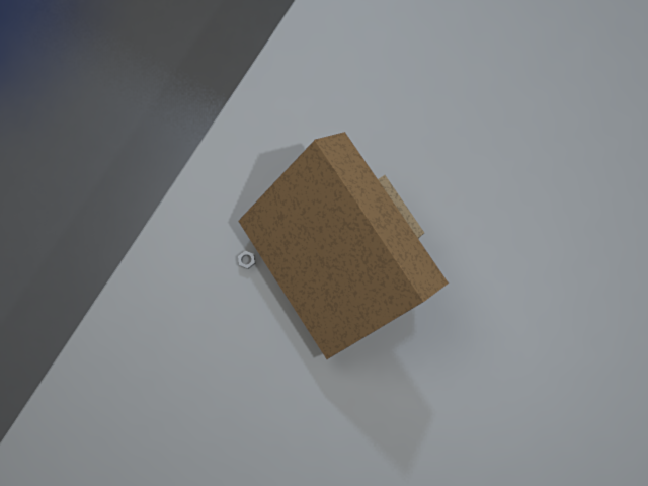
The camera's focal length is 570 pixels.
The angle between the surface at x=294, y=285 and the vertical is 43°.
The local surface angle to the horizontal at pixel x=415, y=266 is 43°.
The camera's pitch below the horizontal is 81°.
